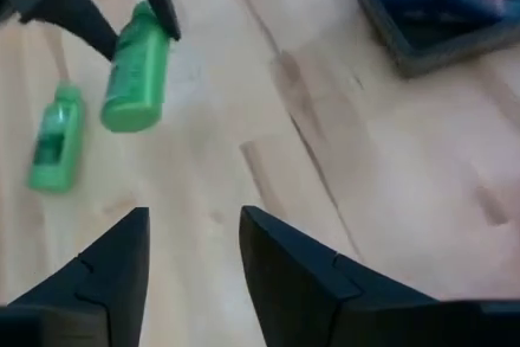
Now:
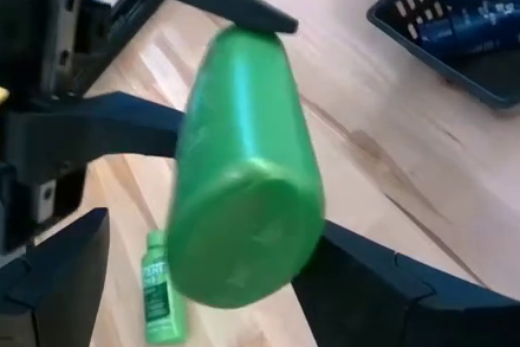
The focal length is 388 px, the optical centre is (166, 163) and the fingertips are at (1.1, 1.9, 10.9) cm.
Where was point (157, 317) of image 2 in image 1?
[46, 162]
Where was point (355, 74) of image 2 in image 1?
[304, 0]
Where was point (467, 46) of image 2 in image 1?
[403, 8]
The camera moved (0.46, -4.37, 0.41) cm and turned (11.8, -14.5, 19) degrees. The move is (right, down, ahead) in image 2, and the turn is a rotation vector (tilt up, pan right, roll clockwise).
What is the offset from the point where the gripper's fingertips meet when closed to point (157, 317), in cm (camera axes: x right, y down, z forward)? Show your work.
In image 1: (46, 162)
Lens distortion: small
Corrected for the turn = (46, 162) rotated by (-11.8, 14.5, -19) degrees = (164, 263)
Shift in y = 263 - 317 = -54 px
Pixels from centre = 263 - 163 = 100 px
Depth = (focal length · move down - pixels from centre · move ahead) / shift = (388 · (-4.37) - 100 · 0.41) / (-54) = (-1695.56 - 41) / (-54) = -1736.56 / (-54) = 32.2 cm
Right of the camera = (x - centre x) · depth / focal length = (157 - 166) · 32.2 / 388 = -0.7 cm
Down from the camera = (y - centre y) · depth / focal length = (317 - 163) · 32.2 / 388 = 12.8 cm
From the fingertips = (right, down, depth) - fingertips = (-0.7, 12.8, 32.2) - (1.1, 1.9, 10.9) = (-1.8, 10.9, 21.3) cm
If I closed now, would that point be between the fingertips? no
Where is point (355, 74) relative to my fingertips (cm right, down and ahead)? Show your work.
In image 1: (304, 0)
Lens distortion: small
Corrected for the turn = (304, 0) rotated by (-11.8, 14.5, -19) degrees = (357, 22)
Shift in y = 22 - 74 = -52 px
Pixels from centre = 22 - 163 = -141 px
Depth = (focal length · move down - pixels from centre · move ahead) / shift = (388 · (-4.37) - (-141) · 0.41) / (-52) = (-1695.56 - (-57.81)) / (-52) = -1637.75 / (-52) = 31.5 cm
Right of the camera ≈ 15.5 cm
Down from the camera ≈ -7.3 cm
From the fingertips = (right, down, depth) - fingertips = (15.5, -7.3, 31.5) - (1.1, 1.9, 10.9) = (14.4, -9.2, 20.6) cm
If I closed now, would that point be between the fingertips? no
